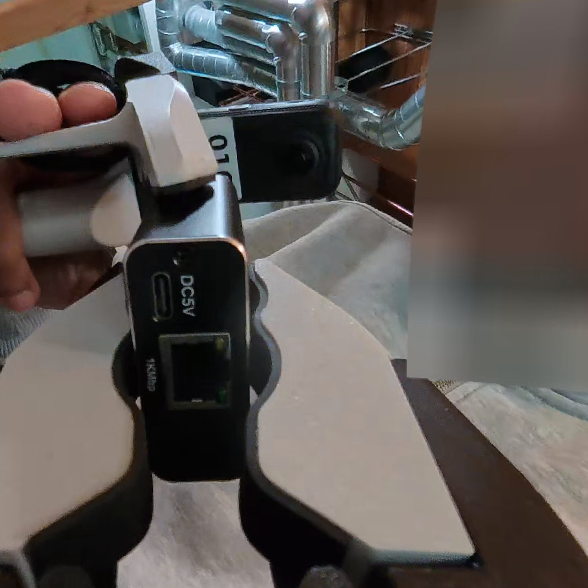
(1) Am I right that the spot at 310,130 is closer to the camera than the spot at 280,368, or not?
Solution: no
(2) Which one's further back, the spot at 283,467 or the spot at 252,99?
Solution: the spot at 252,99
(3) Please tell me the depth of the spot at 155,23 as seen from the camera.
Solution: ~4.031 m
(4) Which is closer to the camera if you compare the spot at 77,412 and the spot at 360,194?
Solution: the spot at 77,412
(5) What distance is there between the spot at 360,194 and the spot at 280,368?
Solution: ~3.708 m
